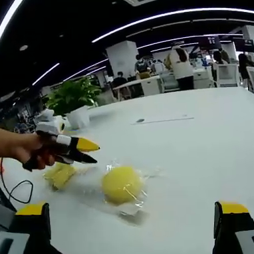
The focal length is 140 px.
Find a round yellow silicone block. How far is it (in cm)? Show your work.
Location: (121, 183)
Edges: (102, 188), (142, 180)
Size in the image = √((142 - 102)² + (188 - 180)²) = 41 px
Real size ≈ 8.6 cm
Depth = focal length · real size / size in the image = 140 · 8.6 / 41 = 29.4 cm
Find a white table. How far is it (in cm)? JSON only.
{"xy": [237, 152], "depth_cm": 28.4}
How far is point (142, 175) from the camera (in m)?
0.333
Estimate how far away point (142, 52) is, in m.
5.409
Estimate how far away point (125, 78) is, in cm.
517.5
